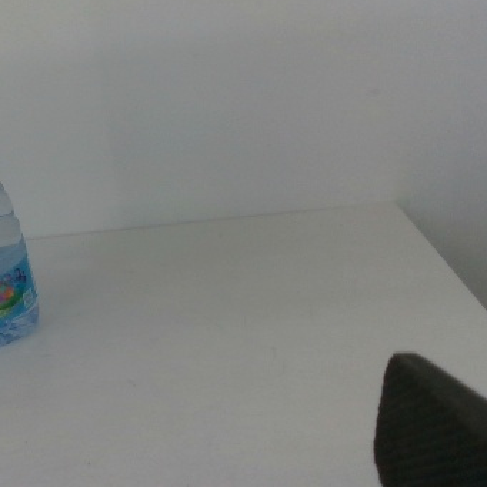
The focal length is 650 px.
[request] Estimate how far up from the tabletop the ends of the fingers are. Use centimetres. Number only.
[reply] 18.8
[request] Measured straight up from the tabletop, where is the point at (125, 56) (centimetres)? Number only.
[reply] 16.5
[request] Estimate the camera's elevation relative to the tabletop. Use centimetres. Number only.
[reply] 26.7
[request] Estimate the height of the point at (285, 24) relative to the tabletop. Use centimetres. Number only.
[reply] 18.0
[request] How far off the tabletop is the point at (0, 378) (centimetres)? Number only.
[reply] 0.0
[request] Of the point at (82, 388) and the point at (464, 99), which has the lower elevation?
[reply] point at (82, 388)
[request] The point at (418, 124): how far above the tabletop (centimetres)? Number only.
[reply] 8.0
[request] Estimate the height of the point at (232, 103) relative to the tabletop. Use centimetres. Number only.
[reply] 11.5
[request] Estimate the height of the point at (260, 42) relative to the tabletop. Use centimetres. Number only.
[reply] 16.7
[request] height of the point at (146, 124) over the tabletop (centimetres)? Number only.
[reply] 10.1
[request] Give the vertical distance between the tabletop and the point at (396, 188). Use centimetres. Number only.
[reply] 1.6
